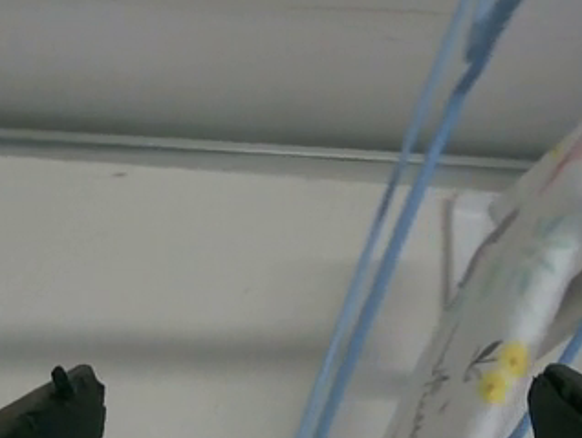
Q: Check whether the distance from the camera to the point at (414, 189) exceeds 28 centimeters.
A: yes
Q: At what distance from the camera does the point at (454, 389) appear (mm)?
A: about 324 millimeters
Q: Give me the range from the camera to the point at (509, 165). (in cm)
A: about 71.2 centimeters
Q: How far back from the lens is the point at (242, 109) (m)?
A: about 0.666 meters
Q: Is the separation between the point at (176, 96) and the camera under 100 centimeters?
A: yes
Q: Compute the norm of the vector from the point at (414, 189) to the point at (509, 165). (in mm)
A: about 121 millimeters
